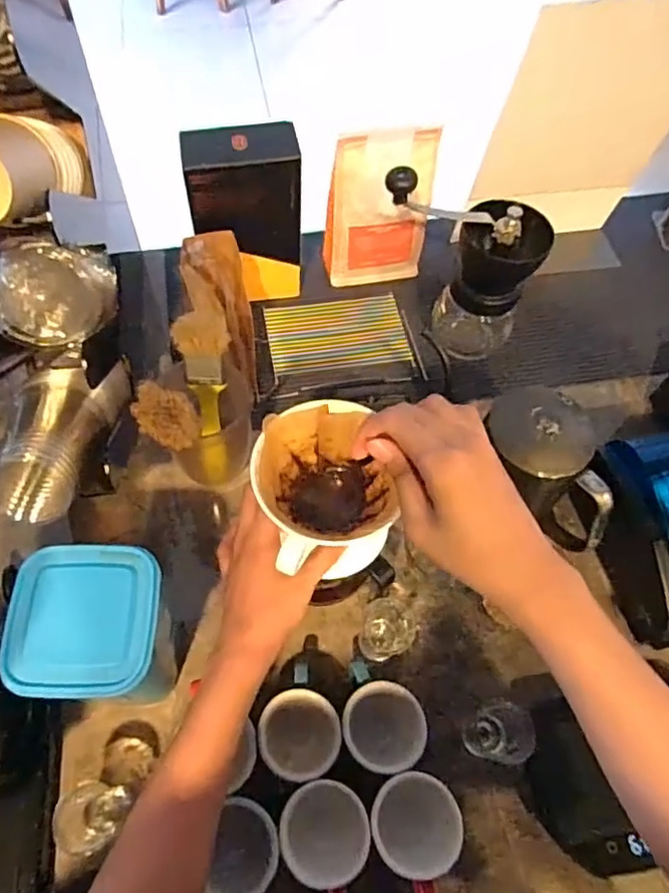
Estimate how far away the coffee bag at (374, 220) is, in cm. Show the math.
Edge pixels: (392, 128), (367, 285)
Physical size ≈ 18.4 cm
Size in pixels = sqrt((392 - 367)^2 + (285 - 128)^2) = 159 px
Focal length ≈ 580 px
Depth = focal length * physical size / size in pixels = 580 * 18.4 / 159 = 67.1 cm
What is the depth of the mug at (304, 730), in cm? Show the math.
Edge pixels: (299, 688), (299, 783)
Physical size ≈ 7.6 cm
Size in pixels = 783 - 688 = 95 px
Depth = focal length * physical size / size in pixels = 580 * 7.6 / 95 = 46.4 cm
